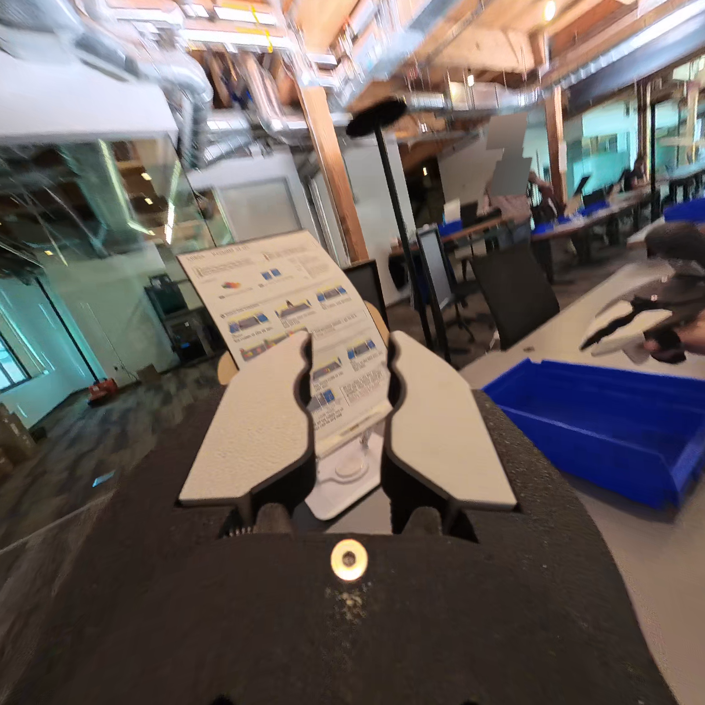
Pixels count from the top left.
Q1. Depth order question: does the point at column 270, row 351 come after the point at column 675, row 159 going away from the camera?
A1. no

Q2. Depth order question: does the point at column 456, row 91 come after the point at column 152, row 96 going away from the camera?
A2. yes

Q3. Depth order question: does the point at column 498, row 7 come after the point at column 355, row 432 going away from the camera?
A3. yes

Q4. Say the depth of the point at column 585, row 66. (in m) A rough figure will do. Use a full sentence.
A4. In camera coordinates, the point at column 585, row 66 has a depth of 4.2 metres.

Q5. Could you work out the distance between the point at column 456, row 91 and the point at column 152, row 96, in m? A rough figure will do. Use a full sentence.
A5. The distance of the point at column 456, row 91 from the point at column 152, row 96 is about 4.0 metres.

Q6. In three-dimensional space, how far apart are the point at column 585, row 66 and the point at column 270, row 351, in m? A rough figure will do. Use a full sentence.
A6. The estimated distance from the point at column 270, row 351 to the point at column 585, row 66 is 6.7 metres.

Q7. I want to know how far the point at column 498, row 7 is from the point at column 675, row 159. (in m) A rough figure will do. Use a full sentence.
A7. The 3D distance between the point at column 498, row 7 and the point at column 675, row 159 comes to 3.8 metres.

